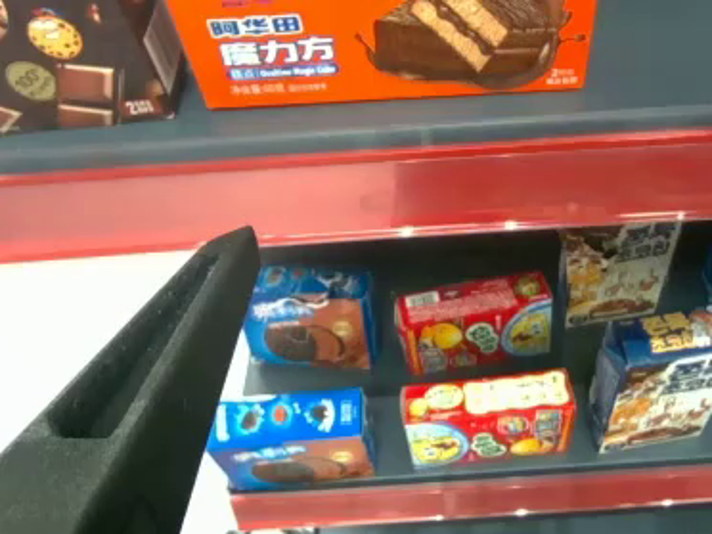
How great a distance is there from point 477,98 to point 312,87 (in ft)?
0.232

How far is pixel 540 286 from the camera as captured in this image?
550 mm

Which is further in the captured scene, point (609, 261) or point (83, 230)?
point (609, 261)

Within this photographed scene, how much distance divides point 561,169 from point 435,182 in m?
0.053

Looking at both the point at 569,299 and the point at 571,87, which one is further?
the point at 569,299

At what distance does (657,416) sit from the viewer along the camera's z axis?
0.486m

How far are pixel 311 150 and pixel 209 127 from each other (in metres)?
0.044

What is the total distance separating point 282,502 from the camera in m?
0.570

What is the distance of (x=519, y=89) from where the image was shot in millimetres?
267

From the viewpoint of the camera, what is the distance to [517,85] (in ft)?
0.872

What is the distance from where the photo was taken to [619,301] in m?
0.581

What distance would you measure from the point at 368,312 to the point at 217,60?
0.339 m

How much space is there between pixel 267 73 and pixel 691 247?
1.636 feet

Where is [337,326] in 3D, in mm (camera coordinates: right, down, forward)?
(-14, 55, 586)

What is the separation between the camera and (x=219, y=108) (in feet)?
0.946

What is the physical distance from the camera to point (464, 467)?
0.543 m

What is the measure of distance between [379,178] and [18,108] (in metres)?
0.153

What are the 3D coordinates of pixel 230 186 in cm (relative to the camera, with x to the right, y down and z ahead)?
(-5.1, -3.4, 27.8)

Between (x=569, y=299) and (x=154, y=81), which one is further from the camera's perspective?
(x=569, y=299)

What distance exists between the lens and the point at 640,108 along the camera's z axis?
9.66 inches

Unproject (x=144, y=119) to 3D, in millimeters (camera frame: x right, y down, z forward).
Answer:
(-89, -63, 289)
